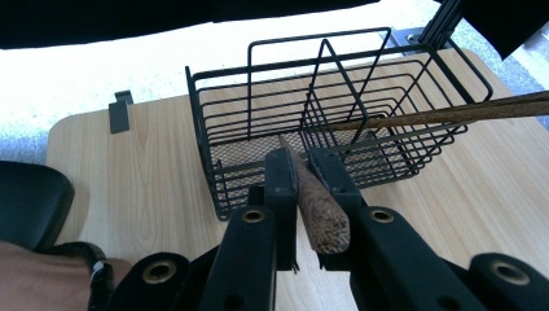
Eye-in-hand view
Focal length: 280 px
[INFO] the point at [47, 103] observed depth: 1.117m
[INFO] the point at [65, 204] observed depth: 0.269m
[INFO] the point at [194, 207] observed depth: 0.287m
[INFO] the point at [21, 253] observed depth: 0.205m
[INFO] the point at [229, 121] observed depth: 0.341m
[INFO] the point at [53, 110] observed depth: 1.102m
